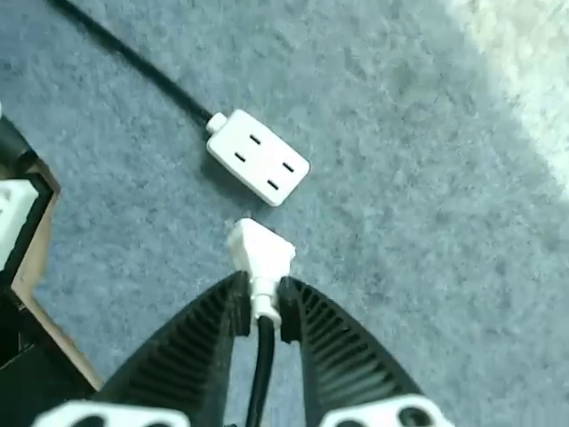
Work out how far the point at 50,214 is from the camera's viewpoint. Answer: About 21.0 centimeters.
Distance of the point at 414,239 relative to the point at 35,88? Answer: About 21.9 centimeters.
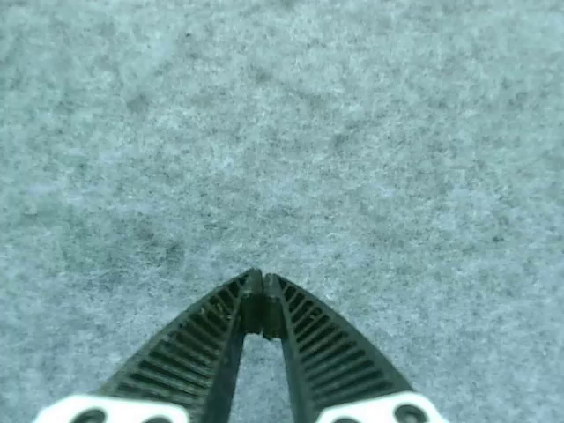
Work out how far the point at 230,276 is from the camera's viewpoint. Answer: About 14.1 centimeters.
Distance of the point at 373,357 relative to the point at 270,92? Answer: About 10.3 centimeters.
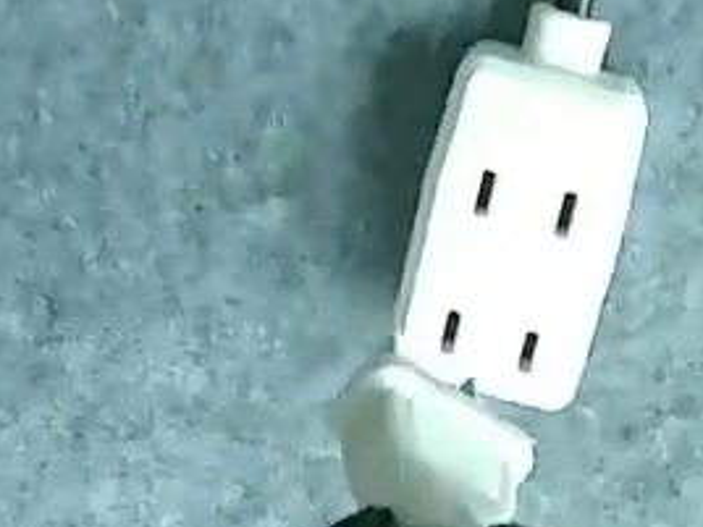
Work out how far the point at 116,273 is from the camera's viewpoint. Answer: About 20.5 centimeters.
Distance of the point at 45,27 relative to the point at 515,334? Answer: About 8.4 centimeters.
